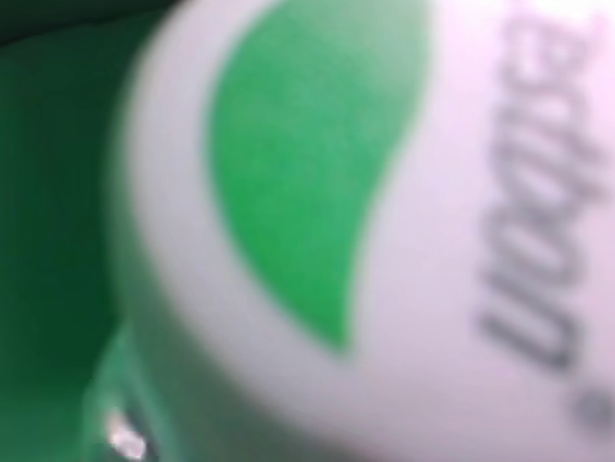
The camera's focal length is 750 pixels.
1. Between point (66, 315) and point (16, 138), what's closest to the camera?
Point (66, 315).
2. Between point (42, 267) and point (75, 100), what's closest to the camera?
Point (42, 267).
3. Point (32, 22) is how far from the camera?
60.5 cm.
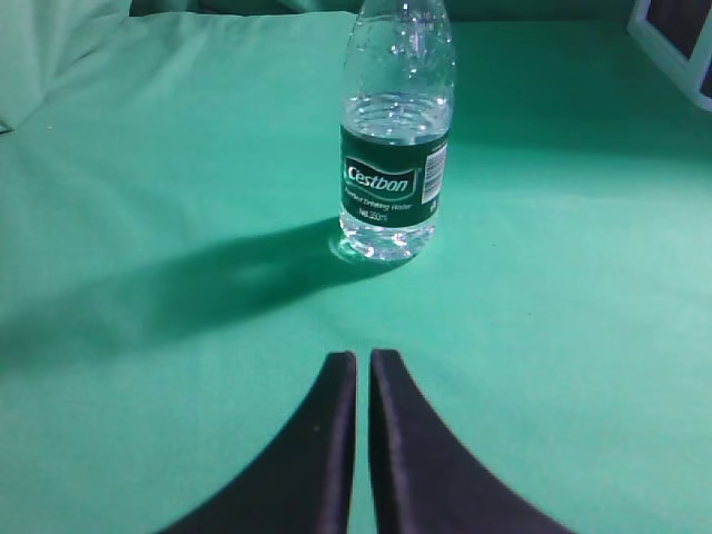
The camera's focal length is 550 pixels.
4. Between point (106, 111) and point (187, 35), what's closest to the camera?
Point (106, 111).
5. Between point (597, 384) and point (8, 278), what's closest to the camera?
Point (597, 384).
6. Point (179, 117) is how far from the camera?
48.0 cm.
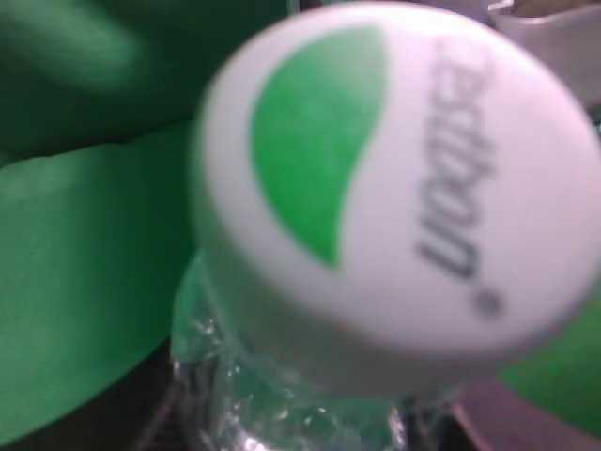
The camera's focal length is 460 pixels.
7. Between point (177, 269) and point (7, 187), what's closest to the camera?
Point (177, 269).
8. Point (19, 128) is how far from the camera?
57.3 cm.
